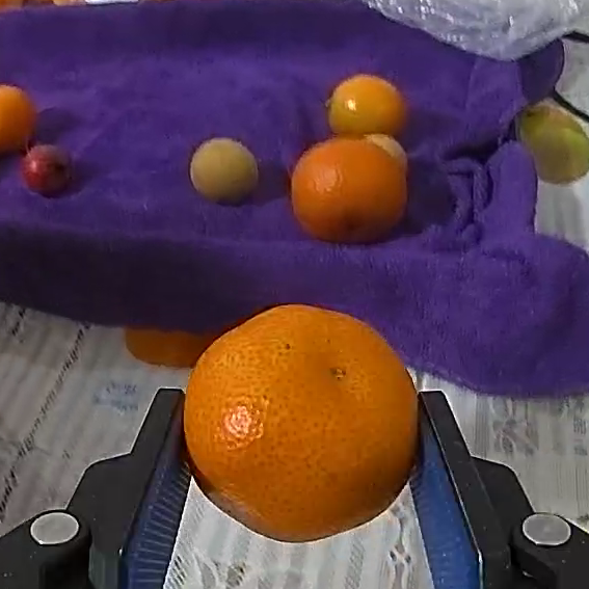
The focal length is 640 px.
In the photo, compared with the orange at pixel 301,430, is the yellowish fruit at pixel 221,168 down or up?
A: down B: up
B: up
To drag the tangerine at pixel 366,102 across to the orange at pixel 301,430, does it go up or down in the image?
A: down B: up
A: down
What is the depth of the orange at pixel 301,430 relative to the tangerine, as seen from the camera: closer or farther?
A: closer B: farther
A: closer
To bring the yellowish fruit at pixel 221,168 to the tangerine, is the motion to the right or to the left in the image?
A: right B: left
A: right
